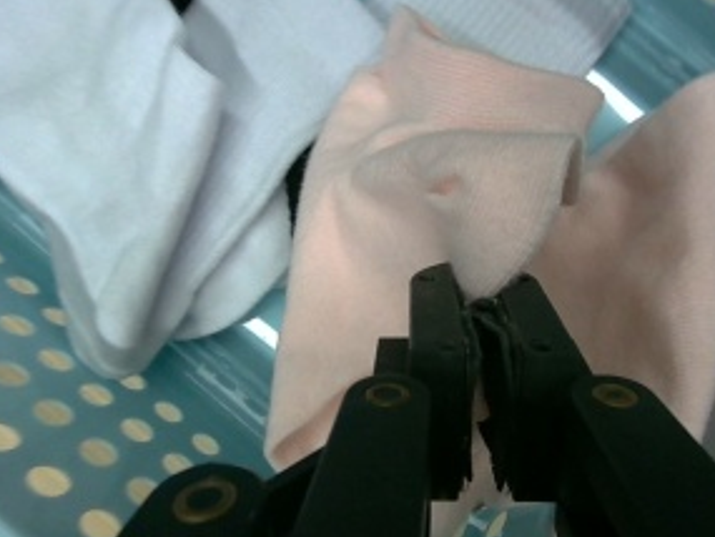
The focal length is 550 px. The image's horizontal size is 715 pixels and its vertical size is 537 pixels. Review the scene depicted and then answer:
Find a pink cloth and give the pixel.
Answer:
[455, 202]

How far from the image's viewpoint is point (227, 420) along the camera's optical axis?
185mm

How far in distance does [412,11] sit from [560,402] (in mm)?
125

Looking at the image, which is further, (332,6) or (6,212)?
(6,212)

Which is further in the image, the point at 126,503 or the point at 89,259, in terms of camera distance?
the point at 89,259

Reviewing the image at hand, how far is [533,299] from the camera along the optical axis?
93mm

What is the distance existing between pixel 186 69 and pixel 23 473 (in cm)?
10.3

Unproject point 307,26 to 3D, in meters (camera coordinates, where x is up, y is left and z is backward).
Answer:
(0.070, 0.014, -0.160)

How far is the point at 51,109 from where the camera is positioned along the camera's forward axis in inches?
7.06

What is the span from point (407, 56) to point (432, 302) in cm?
7.3

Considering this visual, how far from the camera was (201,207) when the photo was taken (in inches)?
6.53

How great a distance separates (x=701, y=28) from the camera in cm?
15.2

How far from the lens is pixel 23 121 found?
18.2cm

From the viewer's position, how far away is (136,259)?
0.524 ft

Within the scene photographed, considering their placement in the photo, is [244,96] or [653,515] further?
[244,96]

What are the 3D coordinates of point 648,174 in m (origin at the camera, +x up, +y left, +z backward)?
(0.022, -0.067, -0.118)

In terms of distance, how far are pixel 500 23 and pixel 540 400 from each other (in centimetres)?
13.2

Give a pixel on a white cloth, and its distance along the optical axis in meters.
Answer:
(126, 164), 0.165 meters

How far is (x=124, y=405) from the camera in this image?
0.532 feet
